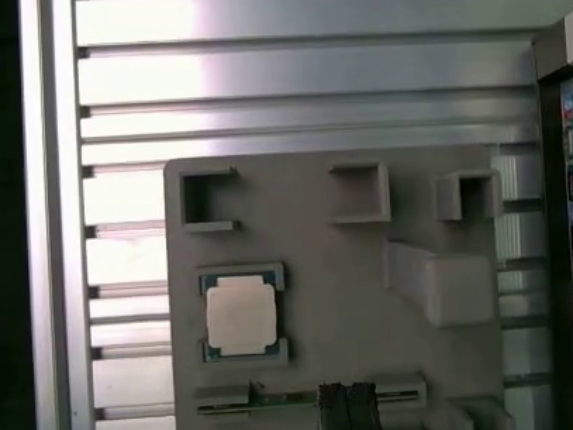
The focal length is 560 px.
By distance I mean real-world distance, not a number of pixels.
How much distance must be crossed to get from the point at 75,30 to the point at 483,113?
28.2 centimetres

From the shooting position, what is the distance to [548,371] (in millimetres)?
379

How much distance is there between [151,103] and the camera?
0.375 meters

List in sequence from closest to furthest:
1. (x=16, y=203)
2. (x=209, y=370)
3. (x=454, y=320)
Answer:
1. (x=454, y=320)
2. (x=209, y=370)
3. (x=16, y=203)

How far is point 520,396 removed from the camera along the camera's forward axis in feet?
1.241

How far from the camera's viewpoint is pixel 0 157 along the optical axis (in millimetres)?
1207

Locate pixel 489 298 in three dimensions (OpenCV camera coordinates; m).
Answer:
(0.084, 0.035, 0.230)

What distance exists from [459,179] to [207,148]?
16.5cm

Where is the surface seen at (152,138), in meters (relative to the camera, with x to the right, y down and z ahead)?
(-0.089, -0.051, 0.375)

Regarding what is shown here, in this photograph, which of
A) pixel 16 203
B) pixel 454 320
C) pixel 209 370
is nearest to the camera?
pixel 454 320

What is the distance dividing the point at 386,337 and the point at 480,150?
0.141 m

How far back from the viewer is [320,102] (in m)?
0.375

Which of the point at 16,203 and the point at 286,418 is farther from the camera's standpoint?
the point at 16,203

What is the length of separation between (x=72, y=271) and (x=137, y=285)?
0.043 meters

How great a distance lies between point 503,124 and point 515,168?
31 millimetres

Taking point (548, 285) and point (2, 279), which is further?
point (2, 279)

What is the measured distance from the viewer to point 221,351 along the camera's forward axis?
1.169 ft

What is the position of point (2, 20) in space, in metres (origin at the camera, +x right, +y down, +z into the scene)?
(-0.609, -0.417, 1.195)

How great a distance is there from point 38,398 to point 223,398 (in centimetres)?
12.5

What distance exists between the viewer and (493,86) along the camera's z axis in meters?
0.375

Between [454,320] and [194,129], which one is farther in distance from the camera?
[194,129]

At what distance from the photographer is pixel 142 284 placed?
376mm

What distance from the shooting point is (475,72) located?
0.375 metres
